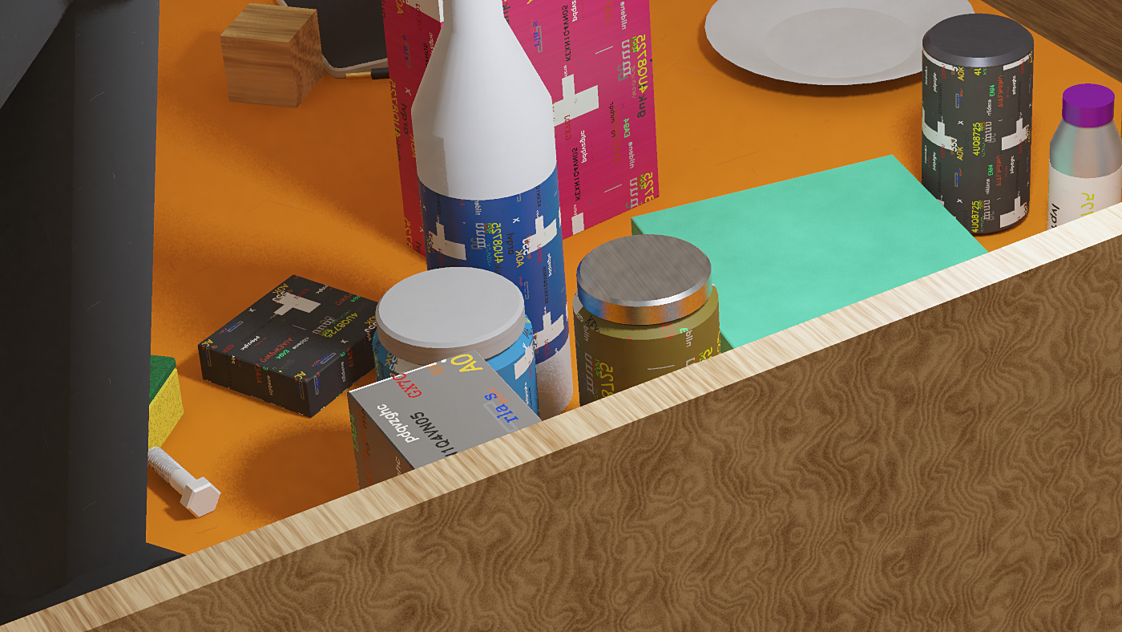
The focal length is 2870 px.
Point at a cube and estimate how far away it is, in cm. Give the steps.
Location: (272, 55)
Edge pixels: (222, 50), (322, 60)
Apparent span = sqrt((322 - 222)^2 + (60 - 50)^2) = 100 px
Physical span ≈ 7.1 cm
Depth = focal length * physical span / apparent span = 2870 * 7.1 / 100 = 203.8 cm
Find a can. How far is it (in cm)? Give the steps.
Location: (978, 119)
Edge pixels: (975, 235), (978, 14)
Apparent span = sqrt((978 - 975)^2 + (235 - 14)^2) = 221 px
Physical span ≈ 13.4 cm
Depth = focal length * physical span / apparent span = 2870 * 13.4 / 221 = 174.0 cm
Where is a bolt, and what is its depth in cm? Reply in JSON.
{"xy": [184, 483], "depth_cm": 155.7}
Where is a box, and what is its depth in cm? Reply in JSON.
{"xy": [294, 346], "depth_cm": 164.6}
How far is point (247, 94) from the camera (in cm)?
195.2
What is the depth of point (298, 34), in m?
1.934
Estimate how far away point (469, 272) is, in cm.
151.1
